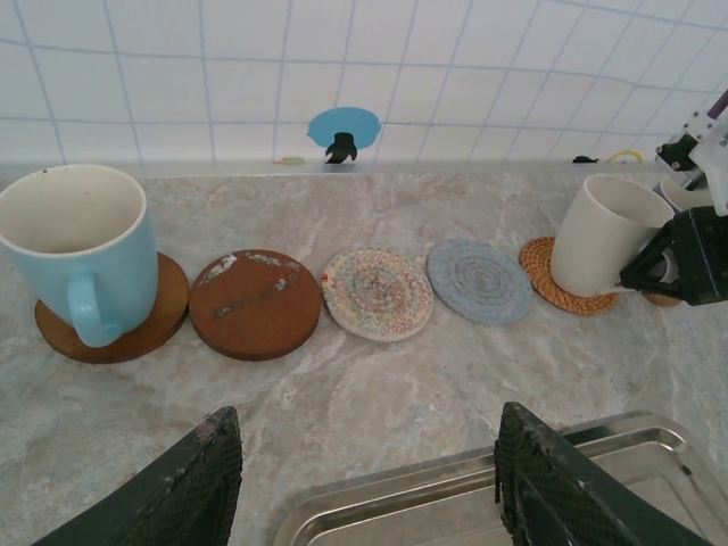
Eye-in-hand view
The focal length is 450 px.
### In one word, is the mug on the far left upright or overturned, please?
Upright

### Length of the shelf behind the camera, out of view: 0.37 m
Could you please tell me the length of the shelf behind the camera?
The shelf behind the camera is 0.37 m long.

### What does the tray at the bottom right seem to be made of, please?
Shiny metal

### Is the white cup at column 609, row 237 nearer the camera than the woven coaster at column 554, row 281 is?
yep

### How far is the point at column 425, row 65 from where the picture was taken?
50.3 cm

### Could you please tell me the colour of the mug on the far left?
The mug on the far left is light blue.

